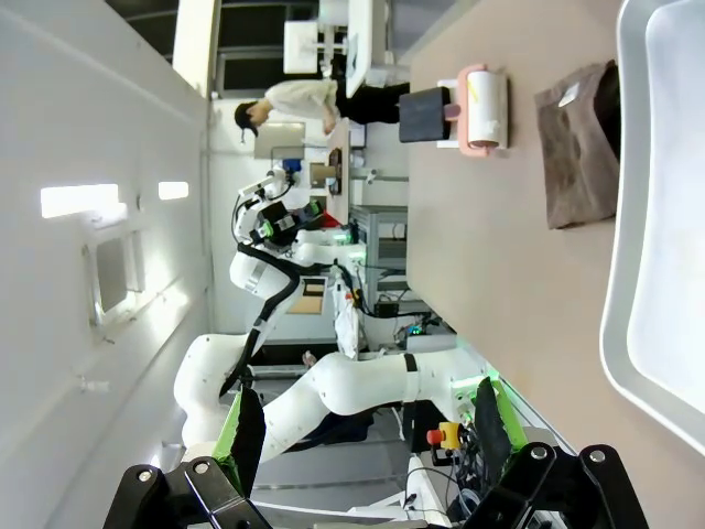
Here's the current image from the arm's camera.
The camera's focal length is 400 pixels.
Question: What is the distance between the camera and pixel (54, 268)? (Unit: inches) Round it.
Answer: Maybe 75 inches.

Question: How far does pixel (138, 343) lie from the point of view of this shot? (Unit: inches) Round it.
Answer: Depth: 118 inches.

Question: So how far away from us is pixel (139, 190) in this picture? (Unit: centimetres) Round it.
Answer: Roughly 310 centimetres from the viewpoint.

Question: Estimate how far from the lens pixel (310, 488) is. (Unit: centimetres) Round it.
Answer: It's 333 centimetres away.

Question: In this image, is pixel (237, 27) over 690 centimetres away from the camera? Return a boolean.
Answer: false

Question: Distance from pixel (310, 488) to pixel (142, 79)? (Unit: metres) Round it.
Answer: About 3.95 metres apart.

